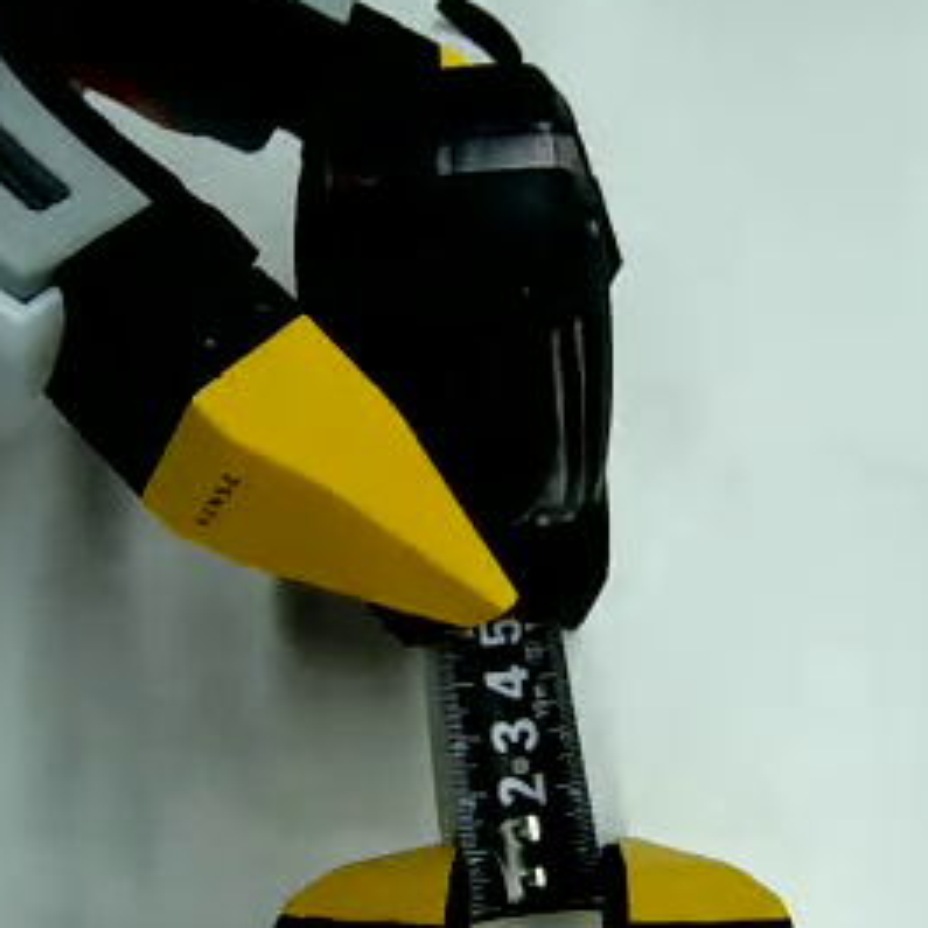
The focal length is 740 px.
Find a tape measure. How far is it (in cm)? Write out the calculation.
Location: (509, 751)
Edge pixels: (439, 781), (578, 758)
Size in pixels = √((578 − 439)² + (781 − 758)²) = 141 px
Physical size ≈ 2.2 cm
Distance = focal length × physical size ÷ size in pixels = 740 × 2.2 ÷ 141 = 11.5 cm
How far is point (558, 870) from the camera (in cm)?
10.3
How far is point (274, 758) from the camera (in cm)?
13.3
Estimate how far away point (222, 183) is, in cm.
24.3
